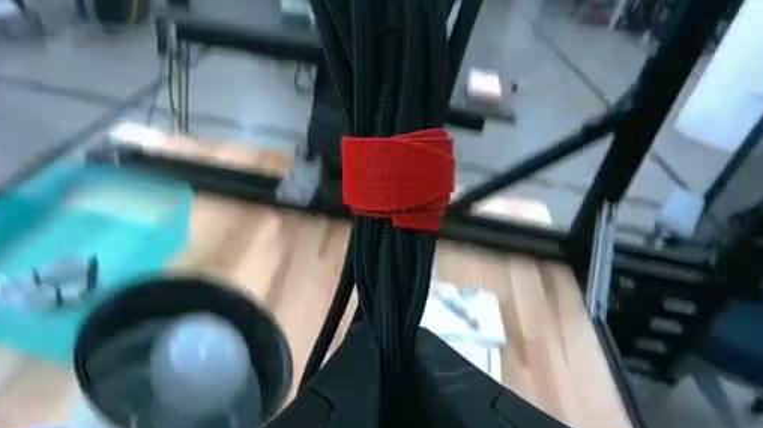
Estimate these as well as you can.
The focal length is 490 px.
> Should a centred tool travel away from or towards the right side of the frame to grab the round metal cup? Return JSON.
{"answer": "away from"}
> To get the round metal cup more centred, should the arm rotate the camera a bit left? Return JSON.
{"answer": "yes"}
